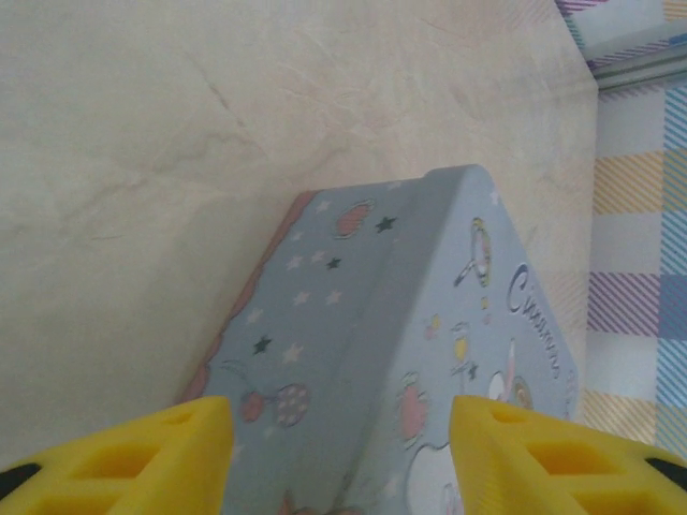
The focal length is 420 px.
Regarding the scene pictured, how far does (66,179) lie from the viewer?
4.45 inches

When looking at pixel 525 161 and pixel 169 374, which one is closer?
pixel 169 374

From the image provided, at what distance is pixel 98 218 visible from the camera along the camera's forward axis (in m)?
0.12

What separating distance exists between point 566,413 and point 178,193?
0.21 m

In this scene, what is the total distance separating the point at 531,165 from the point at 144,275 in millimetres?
371

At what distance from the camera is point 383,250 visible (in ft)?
0.41

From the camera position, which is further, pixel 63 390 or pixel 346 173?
pixel 346 173

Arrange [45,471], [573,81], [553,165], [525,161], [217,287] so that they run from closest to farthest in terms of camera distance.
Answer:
[45,471], [217,287], [525,161], [553,165], [573,81]

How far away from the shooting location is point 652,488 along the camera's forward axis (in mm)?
56

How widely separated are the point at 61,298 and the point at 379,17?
0.20 m

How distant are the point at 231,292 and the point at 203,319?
0.046ft

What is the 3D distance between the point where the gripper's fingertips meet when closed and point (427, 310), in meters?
0.04

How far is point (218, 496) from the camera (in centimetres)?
8.4

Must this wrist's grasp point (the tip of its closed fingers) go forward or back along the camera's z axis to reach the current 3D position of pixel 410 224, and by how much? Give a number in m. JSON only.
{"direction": "forward", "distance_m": 0.031}

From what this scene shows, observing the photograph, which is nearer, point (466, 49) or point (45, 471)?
point (45, 471)

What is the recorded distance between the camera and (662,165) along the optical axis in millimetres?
590

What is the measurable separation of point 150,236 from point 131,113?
37 millimetres

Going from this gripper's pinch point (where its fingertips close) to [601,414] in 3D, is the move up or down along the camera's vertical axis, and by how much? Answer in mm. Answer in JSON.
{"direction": "down", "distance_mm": 191}

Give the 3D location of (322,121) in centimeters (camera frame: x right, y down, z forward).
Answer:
(-0.7, -6.1, 18.6)

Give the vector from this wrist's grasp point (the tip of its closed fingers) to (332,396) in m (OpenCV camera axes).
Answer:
(-0.002, -0.002, 0.008)

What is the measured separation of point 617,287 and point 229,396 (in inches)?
25.88

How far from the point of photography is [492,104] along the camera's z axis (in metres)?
0.32

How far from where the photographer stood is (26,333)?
107mm

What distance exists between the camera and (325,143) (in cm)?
18.8

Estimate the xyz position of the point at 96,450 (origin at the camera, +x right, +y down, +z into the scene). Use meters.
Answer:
(-0.039, 0.031, 0.068)

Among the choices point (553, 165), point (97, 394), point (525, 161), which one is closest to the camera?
point (97, 394)

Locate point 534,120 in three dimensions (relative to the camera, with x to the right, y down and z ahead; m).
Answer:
(0.187, -0.131, 0.397)
